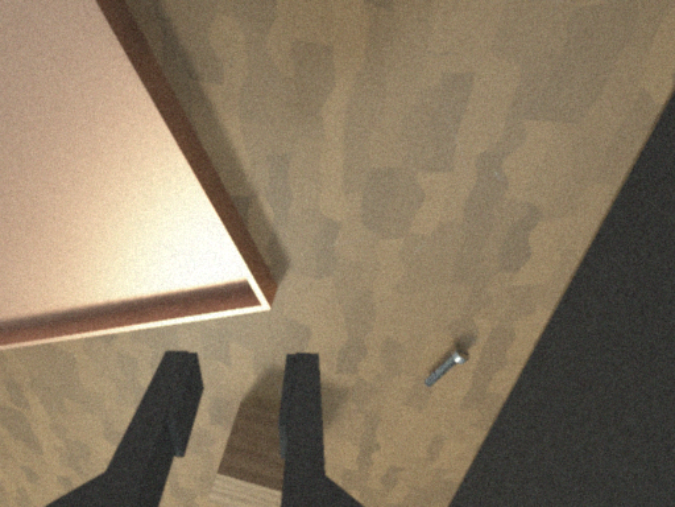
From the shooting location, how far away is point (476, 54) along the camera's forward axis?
13.3 cm

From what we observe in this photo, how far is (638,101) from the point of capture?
0.135 metres

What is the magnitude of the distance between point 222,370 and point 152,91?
14.2 centimetres

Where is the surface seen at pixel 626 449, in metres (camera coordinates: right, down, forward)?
(0.327, 0.221, 0.558)

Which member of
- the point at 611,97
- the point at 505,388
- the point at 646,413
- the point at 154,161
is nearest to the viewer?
the point at 611,97

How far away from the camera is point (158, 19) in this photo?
13.9cm

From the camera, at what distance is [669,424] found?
49.5cm

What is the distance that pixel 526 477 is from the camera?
2.699 ft

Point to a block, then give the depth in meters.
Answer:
(251, 462), 0.234 meters

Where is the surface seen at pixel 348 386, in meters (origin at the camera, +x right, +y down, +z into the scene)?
(0.005, 0.063, 0.234)

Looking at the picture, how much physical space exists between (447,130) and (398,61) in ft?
0.082

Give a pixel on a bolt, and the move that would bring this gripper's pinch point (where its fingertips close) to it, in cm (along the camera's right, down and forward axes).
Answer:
(443, 369), offset (6.6, 2.2, 9.8)

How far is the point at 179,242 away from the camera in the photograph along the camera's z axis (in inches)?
7.35

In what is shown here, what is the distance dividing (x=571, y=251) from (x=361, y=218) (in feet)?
0.238

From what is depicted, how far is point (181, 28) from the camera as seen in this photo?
0.457 ft

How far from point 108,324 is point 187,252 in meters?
0.057

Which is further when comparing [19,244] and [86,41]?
[19,244]

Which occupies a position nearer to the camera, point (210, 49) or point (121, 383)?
point (210, 49)

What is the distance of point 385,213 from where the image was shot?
0.556ft
